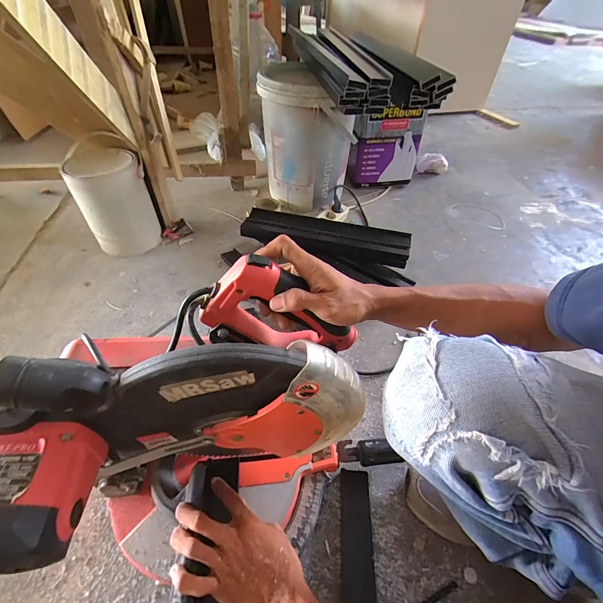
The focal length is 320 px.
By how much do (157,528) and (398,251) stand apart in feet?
2.402

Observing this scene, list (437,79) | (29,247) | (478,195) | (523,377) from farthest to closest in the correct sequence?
1. (478,195)
2. (29,247)
3. (437,79)
4. (523,377)

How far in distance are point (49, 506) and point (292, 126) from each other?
0.935 metres

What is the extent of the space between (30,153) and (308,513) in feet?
5.916

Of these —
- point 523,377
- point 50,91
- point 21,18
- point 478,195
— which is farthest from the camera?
point 478,195

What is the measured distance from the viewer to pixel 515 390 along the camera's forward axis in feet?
0.692

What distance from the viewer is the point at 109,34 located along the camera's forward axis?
0.627 meters

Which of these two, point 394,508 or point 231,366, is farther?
point 394,508

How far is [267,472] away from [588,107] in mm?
2464

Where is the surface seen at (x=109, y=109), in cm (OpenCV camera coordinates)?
(-39.8, -39.7, 65.1)

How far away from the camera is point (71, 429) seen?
301mm

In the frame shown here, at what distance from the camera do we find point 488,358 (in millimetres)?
226

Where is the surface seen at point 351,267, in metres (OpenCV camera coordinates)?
(0.129, -0.089, 0.821)

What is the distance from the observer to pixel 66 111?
766 mm

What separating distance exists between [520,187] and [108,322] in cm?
144.7

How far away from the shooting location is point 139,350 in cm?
39.4

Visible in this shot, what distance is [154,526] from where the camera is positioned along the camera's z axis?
0.414m

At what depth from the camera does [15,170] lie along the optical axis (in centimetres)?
97.6

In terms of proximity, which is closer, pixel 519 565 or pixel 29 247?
pixel 519 565

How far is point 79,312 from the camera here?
75.3cm

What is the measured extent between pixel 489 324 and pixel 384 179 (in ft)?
3.056

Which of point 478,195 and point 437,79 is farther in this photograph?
point 478,195

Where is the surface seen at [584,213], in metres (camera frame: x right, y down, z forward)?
(0.956, -0.297, 1.065)
